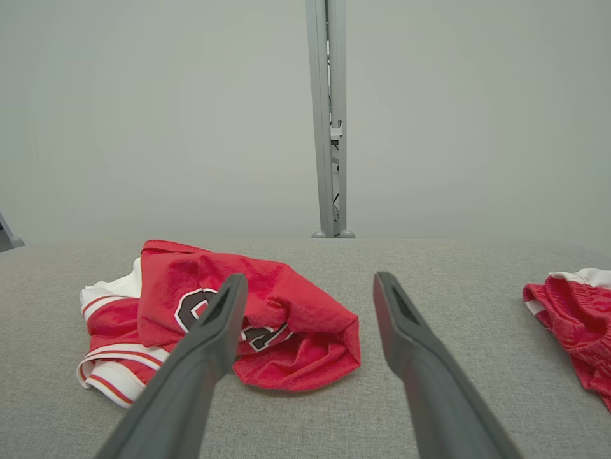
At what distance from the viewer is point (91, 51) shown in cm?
69.8

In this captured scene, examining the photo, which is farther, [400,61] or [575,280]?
[400,61]

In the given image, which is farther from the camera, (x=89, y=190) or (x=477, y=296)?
(x=89, y=190)

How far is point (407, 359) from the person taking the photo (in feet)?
0.245

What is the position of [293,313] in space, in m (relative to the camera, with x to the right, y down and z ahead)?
(-0.010, 0.065, 0.237)

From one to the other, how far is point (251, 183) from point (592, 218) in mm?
797

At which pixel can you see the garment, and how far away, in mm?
(272, 285), 260 mm

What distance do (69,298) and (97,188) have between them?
567mm

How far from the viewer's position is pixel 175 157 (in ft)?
2.557

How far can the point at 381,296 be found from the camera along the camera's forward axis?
92 mm

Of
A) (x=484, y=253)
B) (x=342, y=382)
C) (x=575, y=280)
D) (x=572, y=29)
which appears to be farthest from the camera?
(x=572, y=29)

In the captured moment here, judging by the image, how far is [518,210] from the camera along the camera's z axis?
0.723m

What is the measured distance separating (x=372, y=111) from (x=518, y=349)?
0.548 meters

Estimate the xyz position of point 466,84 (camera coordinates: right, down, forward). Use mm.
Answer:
(314, -283, 633)

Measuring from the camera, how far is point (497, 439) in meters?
0.051

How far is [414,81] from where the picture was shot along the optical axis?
0.646m

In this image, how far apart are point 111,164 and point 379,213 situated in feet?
2.265

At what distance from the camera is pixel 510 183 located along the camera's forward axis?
0.701 meters
